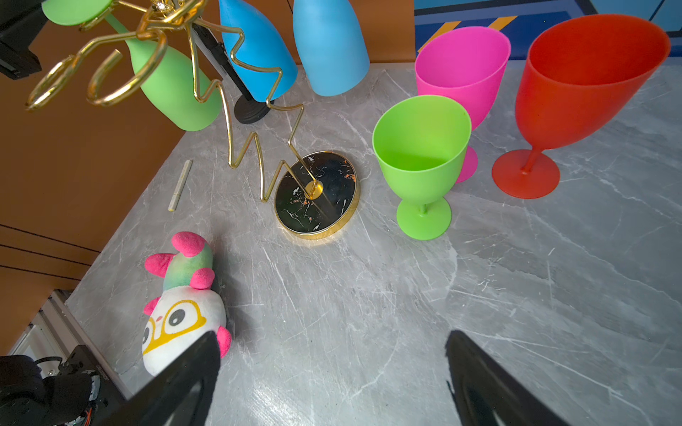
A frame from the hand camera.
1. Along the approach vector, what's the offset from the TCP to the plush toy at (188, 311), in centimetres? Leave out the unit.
17.5
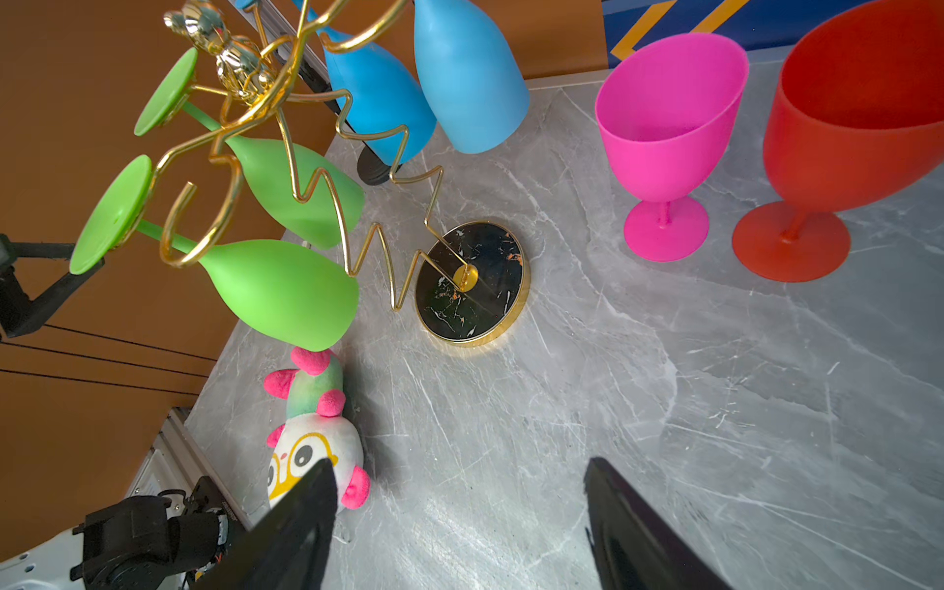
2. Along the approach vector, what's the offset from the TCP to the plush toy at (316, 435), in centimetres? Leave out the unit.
20.5
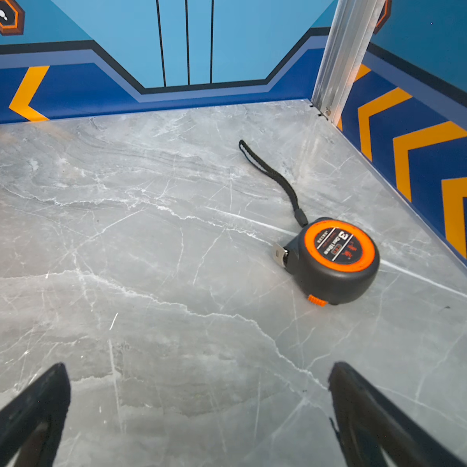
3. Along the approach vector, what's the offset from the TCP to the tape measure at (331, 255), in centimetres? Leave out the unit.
8.8
